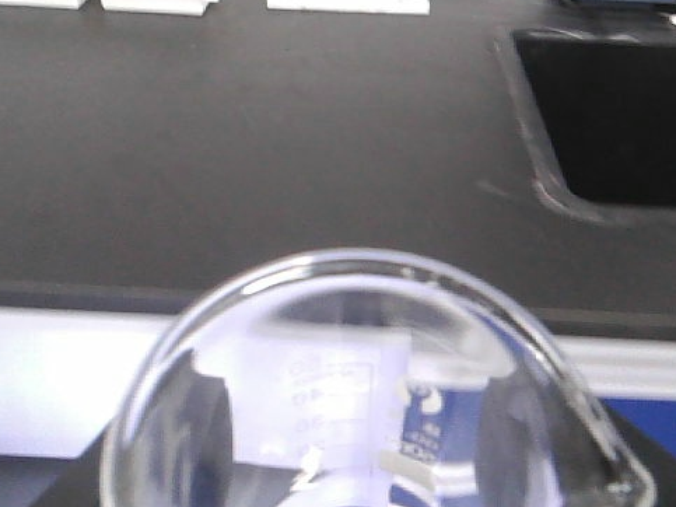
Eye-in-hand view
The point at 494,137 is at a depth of 670 mm.
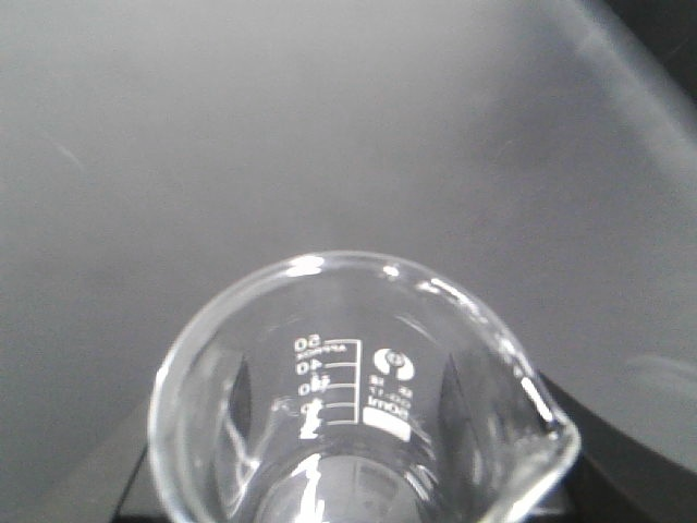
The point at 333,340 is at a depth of 118 mm.
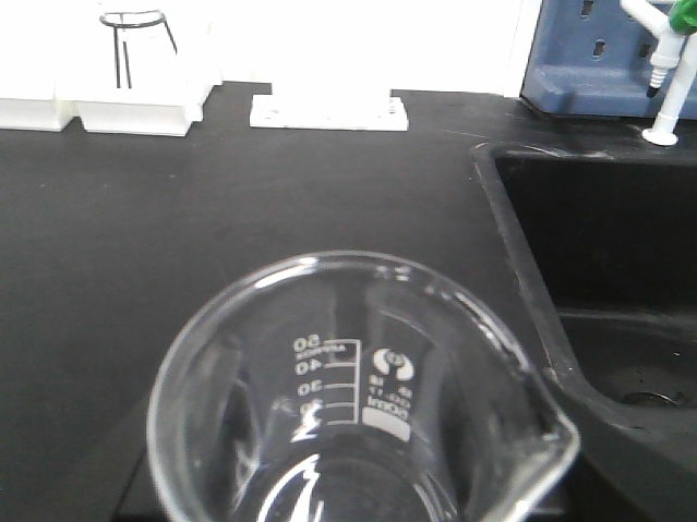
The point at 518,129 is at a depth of 776 mm.
